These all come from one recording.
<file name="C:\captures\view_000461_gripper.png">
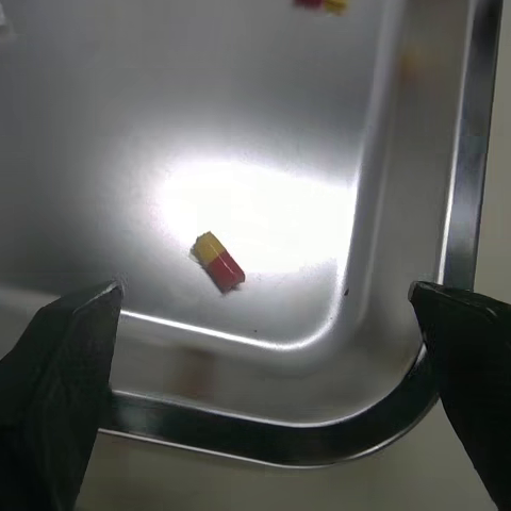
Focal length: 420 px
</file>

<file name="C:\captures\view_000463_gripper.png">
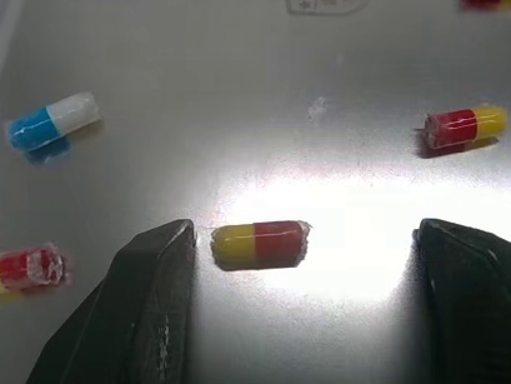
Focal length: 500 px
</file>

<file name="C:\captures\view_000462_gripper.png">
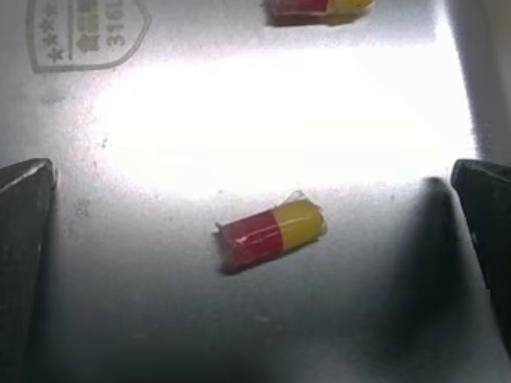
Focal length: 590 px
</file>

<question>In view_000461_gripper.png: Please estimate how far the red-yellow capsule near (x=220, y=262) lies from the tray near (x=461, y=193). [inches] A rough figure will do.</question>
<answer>3</answer>
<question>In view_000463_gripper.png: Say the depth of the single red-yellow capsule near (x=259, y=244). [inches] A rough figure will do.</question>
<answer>4</answer>
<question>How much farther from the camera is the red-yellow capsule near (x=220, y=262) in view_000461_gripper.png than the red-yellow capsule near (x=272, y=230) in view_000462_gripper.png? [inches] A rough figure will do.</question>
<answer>1</answer>
